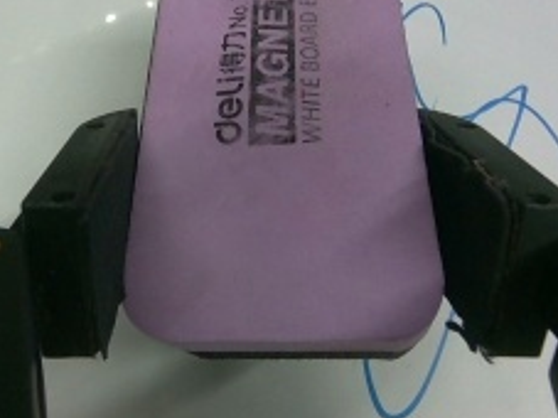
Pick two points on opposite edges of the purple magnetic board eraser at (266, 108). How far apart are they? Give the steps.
True span ~ 4.4 cm
Edge pixels: (146, 108), (414, 108)
Span in the image = 414 - 146 = 268 px
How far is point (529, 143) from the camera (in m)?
0.18
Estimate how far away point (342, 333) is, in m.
0.07
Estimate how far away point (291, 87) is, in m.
0.09
